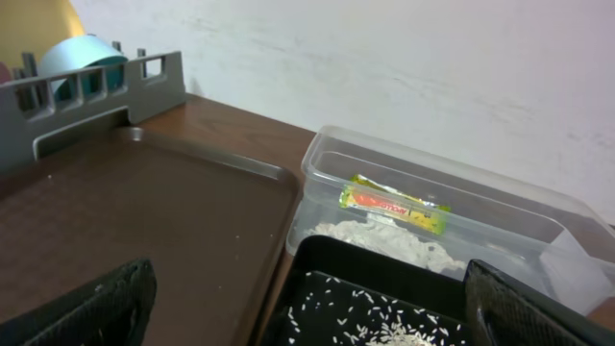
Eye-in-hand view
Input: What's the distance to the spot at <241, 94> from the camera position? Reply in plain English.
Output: It's roughly 64.3 centimeters from the lens.
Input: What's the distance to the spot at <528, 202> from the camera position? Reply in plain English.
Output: It's roughly 37.9 centimeters from the lens.
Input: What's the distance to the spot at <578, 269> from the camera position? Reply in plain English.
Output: It's roughly 28.0 centimeters from the lens.
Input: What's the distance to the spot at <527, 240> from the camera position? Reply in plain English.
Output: It's roughly 28.0 centimeters from the lens.
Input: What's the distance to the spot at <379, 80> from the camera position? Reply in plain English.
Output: It's roughly 55.9 centimeters from the lens.
